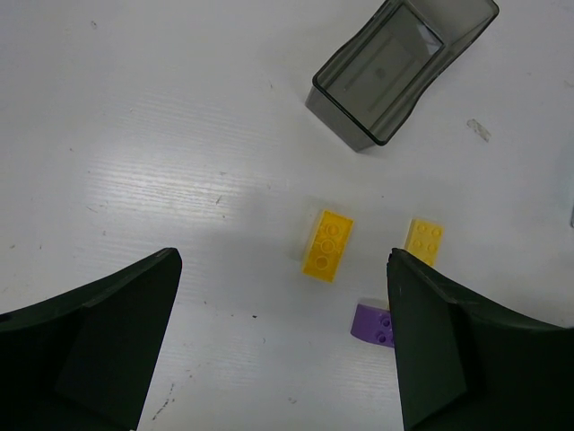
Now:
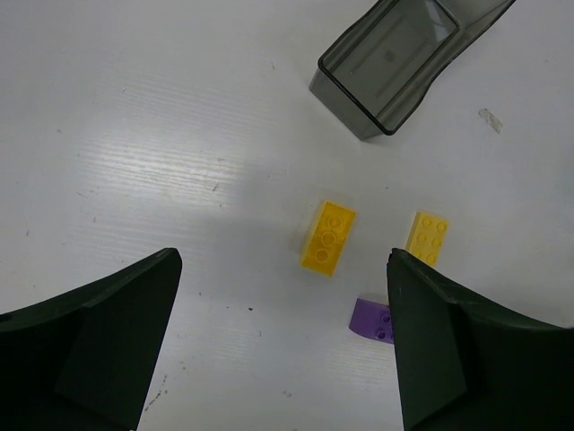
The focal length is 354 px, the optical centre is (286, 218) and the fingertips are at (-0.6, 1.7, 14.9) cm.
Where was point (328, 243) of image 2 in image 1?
[327, 250]
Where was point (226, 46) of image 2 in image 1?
[226, 67]
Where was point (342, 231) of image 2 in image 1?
[340, 238]
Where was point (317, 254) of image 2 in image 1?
[318, 261]
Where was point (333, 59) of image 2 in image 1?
[327, 77]
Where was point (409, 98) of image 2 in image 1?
[399, 111]
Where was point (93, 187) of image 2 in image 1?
[103, 201]
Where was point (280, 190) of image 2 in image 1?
[280, 201]
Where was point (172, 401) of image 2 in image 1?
[180, 410]
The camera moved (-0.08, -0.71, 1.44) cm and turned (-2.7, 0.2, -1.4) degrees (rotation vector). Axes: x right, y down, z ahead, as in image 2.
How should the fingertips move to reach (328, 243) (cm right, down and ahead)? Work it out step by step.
Match in image 1: (327, 250)
Lens distortion: small
Without the rotation = (327, 250) rotated by (2.7, -0.2, 1.4) degrees = (325, 234)
Parallax in y = 234 − 243 = -9 px, too small to triangulate
Depth by eye ≈ 31.4 cm
Right of the camera = (x − centre x) × depth / focal length = (328 − 286) × 31.4 / 354 = 3.7 cm
Down from the camera = (y − centre y) × depth / focal length = (243 − 218) × 31.4 / 354 = 2.2 cm
From the fingertips = (right, down, depth) − fingertips = (3.7, 2.2, 31.4) − (-0.6, 1.7, 14.9) = (4.3, 0.5, 16.5) cm
Would the fingertips close on that exact spot? no
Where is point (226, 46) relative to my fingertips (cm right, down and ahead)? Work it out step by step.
Match in image 1: (226, 67)
Lens distortion: small
Without the rotation = (226, 67) rotated by (2.7, -0.2, 1.4) degrees = (227, 45)
Parallax in x = 227 − 226 = 1 px, too small to triangulate
Depth by eye ≈ 31.0 cm
Right of the camera ≈ -5.4 cm
Down from the camera ≈ -15.3 cm
From the fingertips = (right, down, depth) − fingertips = (-5.4, -15.3, 31.0) − (-0.6, 1.7, 14.9) = (-4.8, -17.0, 16.1) cm
Would the fingertips close on that exact spot? no
